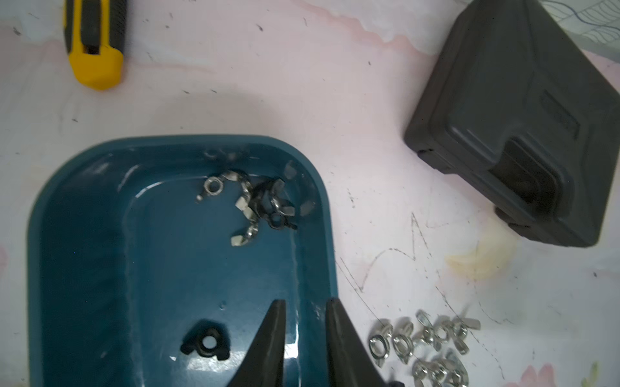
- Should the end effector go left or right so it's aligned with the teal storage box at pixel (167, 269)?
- Left!
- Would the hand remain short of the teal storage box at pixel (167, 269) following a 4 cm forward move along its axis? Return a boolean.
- True
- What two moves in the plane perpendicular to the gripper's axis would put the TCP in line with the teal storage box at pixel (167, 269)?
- Left: 11.6 cm, then down: 4.9 cm
